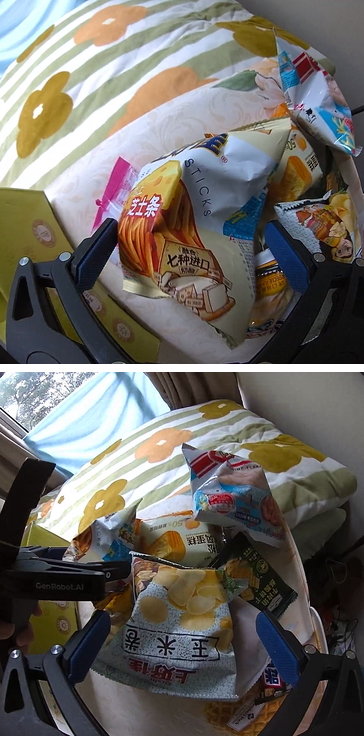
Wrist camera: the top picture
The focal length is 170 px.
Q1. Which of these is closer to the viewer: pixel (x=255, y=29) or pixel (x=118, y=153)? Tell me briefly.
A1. The closer one is pixel (x=118, y=153).

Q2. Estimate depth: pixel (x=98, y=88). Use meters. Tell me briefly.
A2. It's 0.394 m away.

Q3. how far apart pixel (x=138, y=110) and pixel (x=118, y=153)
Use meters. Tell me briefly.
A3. I'd say 0.193 m.

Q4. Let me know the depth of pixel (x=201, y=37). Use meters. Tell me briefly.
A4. It's 0.359 m away.

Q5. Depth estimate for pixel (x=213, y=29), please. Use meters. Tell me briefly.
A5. Approximately 0.355 m.

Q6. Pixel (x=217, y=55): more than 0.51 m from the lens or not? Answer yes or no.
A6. No

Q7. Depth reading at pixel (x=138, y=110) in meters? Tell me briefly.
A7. About 0.334 m from the camera.

